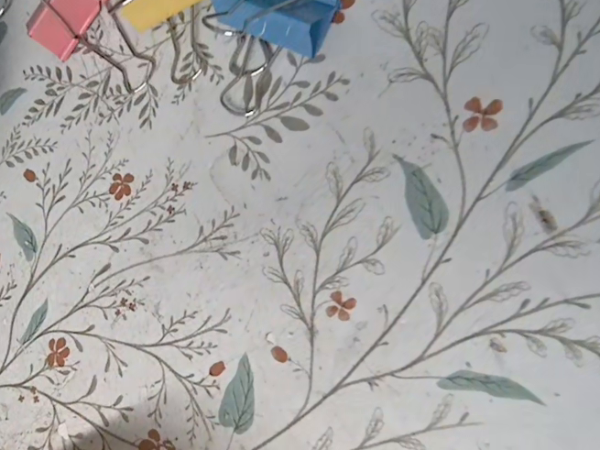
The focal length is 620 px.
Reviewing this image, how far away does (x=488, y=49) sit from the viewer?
271mm

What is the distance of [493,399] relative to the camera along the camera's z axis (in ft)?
0.811

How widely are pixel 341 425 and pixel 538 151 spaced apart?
124 millimetres

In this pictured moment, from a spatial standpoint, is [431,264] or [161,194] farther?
[161,194]

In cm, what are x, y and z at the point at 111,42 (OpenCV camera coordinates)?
(-10.4, -9.1, 33.2)

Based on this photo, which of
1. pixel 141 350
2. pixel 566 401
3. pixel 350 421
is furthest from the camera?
pixel 141 350

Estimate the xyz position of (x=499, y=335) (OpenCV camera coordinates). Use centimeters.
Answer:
(7.2, 4.0, 25.1)

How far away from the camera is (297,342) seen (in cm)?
27.3

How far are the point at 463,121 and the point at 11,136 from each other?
243mm

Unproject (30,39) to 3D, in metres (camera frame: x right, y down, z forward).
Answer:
(-0.158, -0.101, 0.350)

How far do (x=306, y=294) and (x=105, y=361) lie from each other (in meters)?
0.110

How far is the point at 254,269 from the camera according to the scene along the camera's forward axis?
28.4 centimetres

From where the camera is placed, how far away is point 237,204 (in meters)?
0.293

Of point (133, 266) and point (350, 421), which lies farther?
point (133, 266)

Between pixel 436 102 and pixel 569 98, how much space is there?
4.6 centimetres

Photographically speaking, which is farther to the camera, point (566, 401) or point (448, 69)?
point (448, 69)

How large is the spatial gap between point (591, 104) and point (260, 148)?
0.127 meters

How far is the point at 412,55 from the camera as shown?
0.919 ft

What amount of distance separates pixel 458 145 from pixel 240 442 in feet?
0.485

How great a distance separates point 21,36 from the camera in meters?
0.353

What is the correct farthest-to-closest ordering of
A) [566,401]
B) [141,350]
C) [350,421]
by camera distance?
[141,350]
[350,421]
[566,401]

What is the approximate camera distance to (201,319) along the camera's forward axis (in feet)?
0.944

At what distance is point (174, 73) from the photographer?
0.315m
